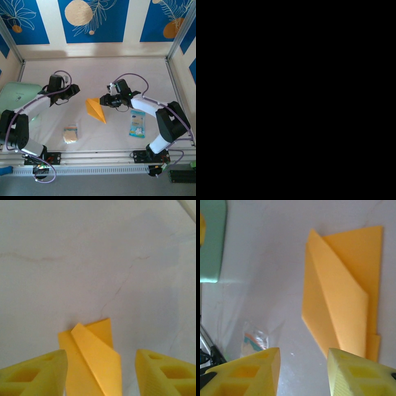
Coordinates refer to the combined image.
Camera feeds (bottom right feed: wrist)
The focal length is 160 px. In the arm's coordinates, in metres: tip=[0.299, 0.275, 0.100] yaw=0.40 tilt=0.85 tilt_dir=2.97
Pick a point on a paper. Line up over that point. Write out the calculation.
Paper: at (343, 298)
Where the gripper would land: (363, 330)
Gap right in the image: about -0.022 m
Gap up in the image: about 0.029 m
Image right, in the arm's axes = (cos(yaw), sin(yaw)) = (cos(0.40), sin(0.40)) = (0.921, 0.389)
Image up, in the arm's axes = (-sin(yaw), cos(yaw)) = (-0.389, 0.921)
Move = gap right * image right + gap up * image up = -0.022 * (0.921, 0.389) + 0.029 * (-0.389, 0.921) = (-0.032, 0.018) m
Target = tip + move = (0.299, 0.275) + (-0.032, 0.018) = (0.267, 0.293) m
Length of the move = sqrt((-0.032)^2 + 0.018^2) = 0.037 m
Lined up already (within 0.02 m)? 0.037 >= 0.02, so no
